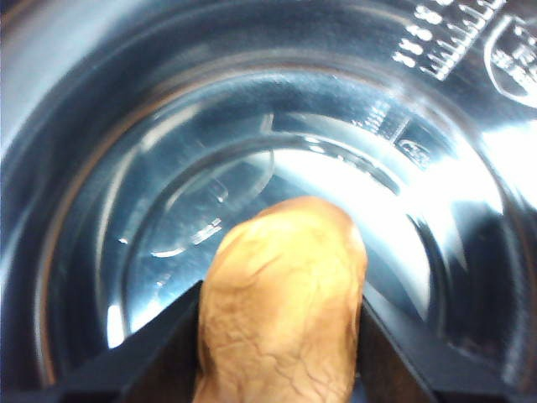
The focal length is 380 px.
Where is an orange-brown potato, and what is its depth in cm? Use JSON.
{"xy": [280, 301], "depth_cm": 9.2}
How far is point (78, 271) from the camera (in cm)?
16.1
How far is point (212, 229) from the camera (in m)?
0.17
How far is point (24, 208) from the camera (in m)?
0.14
